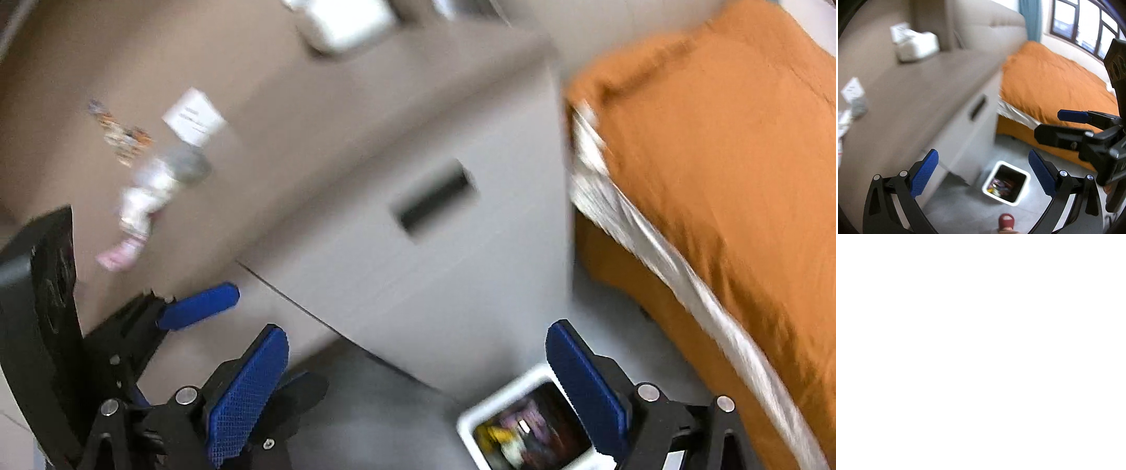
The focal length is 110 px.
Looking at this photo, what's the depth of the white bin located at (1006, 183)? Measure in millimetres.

702

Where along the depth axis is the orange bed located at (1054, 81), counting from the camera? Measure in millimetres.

706

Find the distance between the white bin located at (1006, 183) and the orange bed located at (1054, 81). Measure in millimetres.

864

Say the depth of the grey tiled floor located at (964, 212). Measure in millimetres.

607

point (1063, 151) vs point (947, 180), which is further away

point (947, 180)

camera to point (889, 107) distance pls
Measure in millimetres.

159

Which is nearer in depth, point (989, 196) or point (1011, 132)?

point (989, 196)

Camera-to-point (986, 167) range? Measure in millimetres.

843

